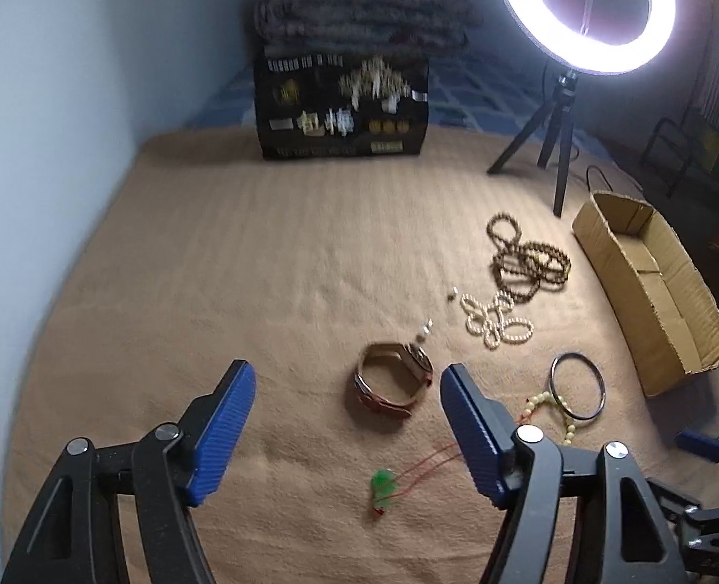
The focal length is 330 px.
I'm wondering how far the tan blanket near <247, 277> is from the brown leather watch near <393, 379>. A rough figure will do. Answer: 17 centimeters
Which is farther from the spot the photo was taken from, the black printed box near <343, 104> or the tan blanket near <247, 277>? Answer: the black printed box
Can you see whether the spot at pixel <368, 220> or the spot at pixel <418, 415> is farther from the camera? Answer: the spot at pixel <368, 220>
Compare the brown leather watch near <393, 379> with the spot at pixel <331, 449>: which one is closer to the camera? Answer: the spot at pixel <331, 449>
Quick sanity check: the spot at pixel <350, 271> more than 15 centimeters out from the camera? True or false? Answer: true
Give me the range from the camera to the spot at pixel <198, 435>. A rough figure will do. Answer: 7 centimeters
